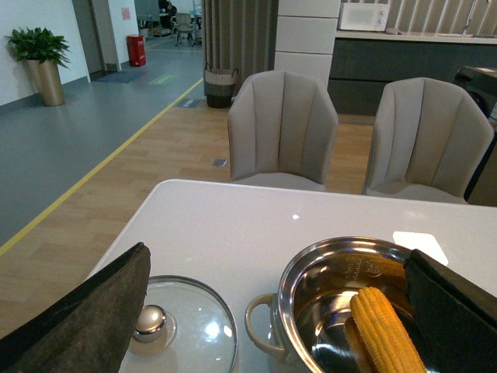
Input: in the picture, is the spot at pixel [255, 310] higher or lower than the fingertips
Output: lower
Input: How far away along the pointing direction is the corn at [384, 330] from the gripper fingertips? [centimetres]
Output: roughly 13.5 centimetres
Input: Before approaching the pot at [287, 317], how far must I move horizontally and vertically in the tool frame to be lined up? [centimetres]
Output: right: 3.6 centimetres / down: 22.6 centimetres
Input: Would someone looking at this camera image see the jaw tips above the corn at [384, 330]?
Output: yes
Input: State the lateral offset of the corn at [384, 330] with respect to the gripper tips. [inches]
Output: right: 5.5 inches
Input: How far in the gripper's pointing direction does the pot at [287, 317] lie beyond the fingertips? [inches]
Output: roughly 5.9 inches
